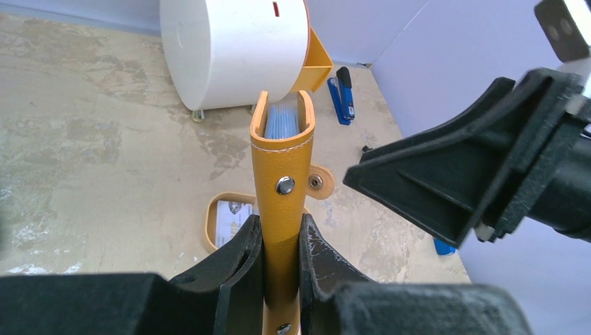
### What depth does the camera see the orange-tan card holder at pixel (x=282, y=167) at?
approx. 9.5 centimeters

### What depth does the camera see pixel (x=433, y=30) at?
approx. 80.3 centimeters

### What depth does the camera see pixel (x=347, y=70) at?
approx. 78.4 centimeters

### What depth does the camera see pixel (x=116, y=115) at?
approx. 50.8 centimeters

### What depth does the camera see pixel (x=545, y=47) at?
approx. 59.8 centimeters

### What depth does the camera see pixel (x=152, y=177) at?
approx. 48.9 centimeters

